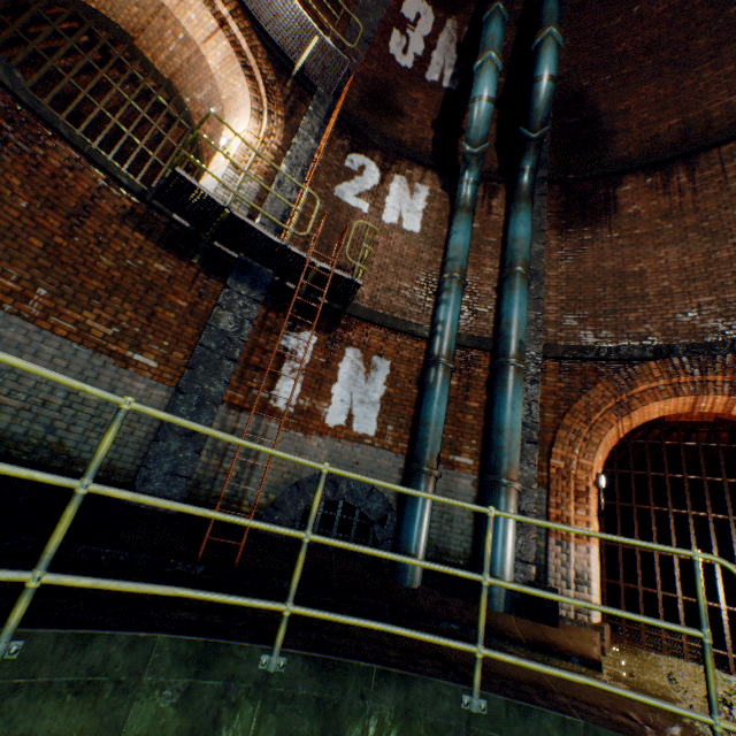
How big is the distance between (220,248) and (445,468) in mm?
5564

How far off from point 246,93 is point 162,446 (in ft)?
23.6

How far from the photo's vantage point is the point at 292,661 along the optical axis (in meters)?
2.45

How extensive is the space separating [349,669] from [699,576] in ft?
8.41

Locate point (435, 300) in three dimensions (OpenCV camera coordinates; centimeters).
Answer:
(147, -147, 805)

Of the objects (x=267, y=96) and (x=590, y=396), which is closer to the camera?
(x=590, y=396)

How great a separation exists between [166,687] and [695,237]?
10.1 meters

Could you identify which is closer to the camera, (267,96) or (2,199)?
(2,199)

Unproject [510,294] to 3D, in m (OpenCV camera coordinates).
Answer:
(2.85, -1.47, 7.39)

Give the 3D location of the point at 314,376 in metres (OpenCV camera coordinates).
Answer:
(-0.99, 0.16, 6.82)

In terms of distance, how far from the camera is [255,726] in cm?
228

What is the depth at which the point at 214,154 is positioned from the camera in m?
9.38

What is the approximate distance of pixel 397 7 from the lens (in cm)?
985

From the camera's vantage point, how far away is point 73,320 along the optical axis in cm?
494

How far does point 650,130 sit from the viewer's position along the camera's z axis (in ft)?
28.8

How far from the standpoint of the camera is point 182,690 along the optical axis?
2.18 metres

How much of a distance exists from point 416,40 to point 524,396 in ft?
33.5

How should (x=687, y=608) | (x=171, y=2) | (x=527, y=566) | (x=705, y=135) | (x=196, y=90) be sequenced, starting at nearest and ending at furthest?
(x=527, y=566) → (x=171, y=2) → (x=705, y=135) → (x=196, y=90) → (x=687, y=608)

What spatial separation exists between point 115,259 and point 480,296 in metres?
6.75

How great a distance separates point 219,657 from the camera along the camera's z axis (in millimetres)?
2309

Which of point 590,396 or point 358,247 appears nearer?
point 590,396

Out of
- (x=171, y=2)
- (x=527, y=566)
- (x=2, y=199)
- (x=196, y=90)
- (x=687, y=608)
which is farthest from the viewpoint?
(x=687, y=608)

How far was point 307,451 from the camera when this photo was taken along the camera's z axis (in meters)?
6.34
